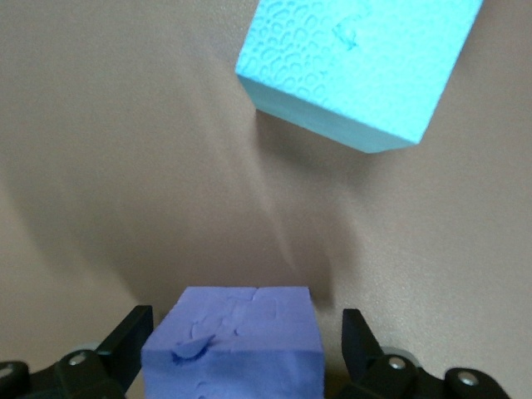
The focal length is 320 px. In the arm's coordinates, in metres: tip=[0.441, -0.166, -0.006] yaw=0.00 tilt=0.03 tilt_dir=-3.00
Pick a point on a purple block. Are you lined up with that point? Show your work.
Purple block: pixel (233, 342)
Spot straight below the gripper: (248, 322)
Error right in the image ≈ 0.001 m
Error up in the image ≈ 0.020 m (as if seen from straight overhead; perspective puts the point's pixel below the landing spot)
Image right, in the arm's axes = (cos(yaw), sin(yaw)) = (cos(0.00), sin(0.00)) = (1.000, 0.000)
Image up, in the arm's axes = (-sin(yaw), cos(yaw)) = (0.000, 1.000)
Move = error right * image right + error up * image up = 0.001 * (1.000, 0.000) + 0.020 * (0.000, 1.000) = (0.001, 0.020) m
New position = tip + move = (0.441, -0.166) + (0.001, 0.020) = (0.442, -0.146) m
Length of the move = sqrt(0.001^2 + 0.020^2) = 0.02002 m
Lined up (within 0.02 m)? 0.02002 >= 0.02, so no
